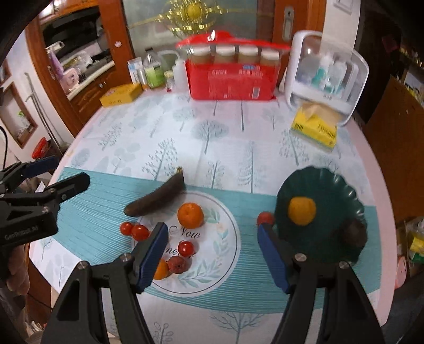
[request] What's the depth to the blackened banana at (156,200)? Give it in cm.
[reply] Close to 28.8 centimeters.
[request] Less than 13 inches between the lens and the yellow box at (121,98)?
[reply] No.
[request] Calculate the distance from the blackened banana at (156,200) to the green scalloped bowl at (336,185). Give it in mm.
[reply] It's about 393 millimeters.
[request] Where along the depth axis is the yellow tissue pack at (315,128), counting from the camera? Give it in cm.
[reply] 34.3 centimeters, roughly.
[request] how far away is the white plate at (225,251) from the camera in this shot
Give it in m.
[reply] Maybe 0.261 meters.
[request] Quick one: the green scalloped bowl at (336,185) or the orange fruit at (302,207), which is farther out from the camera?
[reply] The green scalloped bowl is the more distant one.
